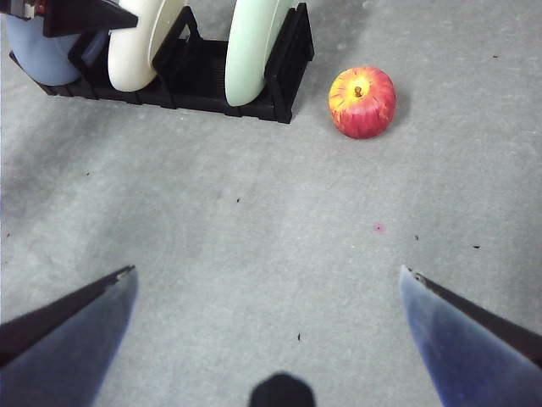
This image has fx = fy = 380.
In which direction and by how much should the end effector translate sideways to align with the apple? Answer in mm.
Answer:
87 to the right
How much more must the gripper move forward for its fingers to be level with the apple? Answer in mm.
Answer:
292
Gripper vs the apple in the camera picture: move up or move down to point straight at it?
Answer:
up
